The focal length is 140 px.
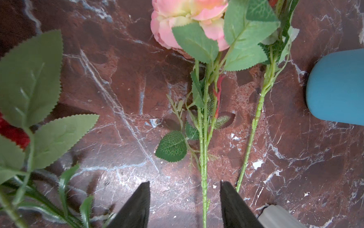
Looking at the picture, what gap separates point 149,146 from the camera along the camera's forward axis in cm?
16.0

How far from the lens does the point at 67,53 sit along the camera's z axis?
123 millimetres

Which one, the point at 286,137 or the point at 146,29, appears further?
the point at 286,137

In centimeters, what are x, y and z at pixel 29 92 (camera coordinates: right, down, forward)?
(-10.7, -1.4, 10.0)

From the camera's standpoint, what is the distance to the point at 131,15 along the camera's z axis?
13.2 centimetres

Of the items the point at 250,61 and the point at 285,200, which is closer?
the point at 250,61

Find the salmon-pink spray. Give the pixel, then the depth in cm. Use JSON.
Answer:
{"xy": [204, 141], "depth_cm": 15.8}

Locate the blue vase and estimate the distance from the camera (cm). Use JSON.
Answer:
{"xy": [348, 86], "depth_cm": 16.8}

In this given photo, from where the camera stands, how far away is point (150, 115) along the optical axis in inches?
6.08

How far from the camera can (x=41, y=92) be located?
0.108 meters

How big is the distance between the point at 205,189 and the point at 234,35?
15.8 centimetres

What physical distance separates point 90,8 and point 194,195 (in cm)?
22.7

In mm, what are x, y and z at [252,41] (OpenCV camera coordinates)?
(55, -53, 106)

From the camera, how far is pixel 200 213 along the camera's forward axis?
19.9cm

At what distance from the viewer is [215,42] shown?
111mm

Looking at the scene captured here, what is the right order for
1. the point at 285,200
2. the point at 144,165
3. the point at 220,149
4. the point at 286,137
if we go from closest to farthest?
the point at 144,165
the point at 220,149
the point at 286,137
the point at 285,200

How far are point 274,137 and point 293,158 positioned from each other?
0.064 meters

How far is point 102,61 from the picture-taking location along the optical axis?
132mm

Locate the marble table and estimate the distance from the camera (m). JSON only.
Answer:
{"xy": [96, 74], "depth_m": 0.133}

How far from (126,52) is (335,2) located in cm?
32.4
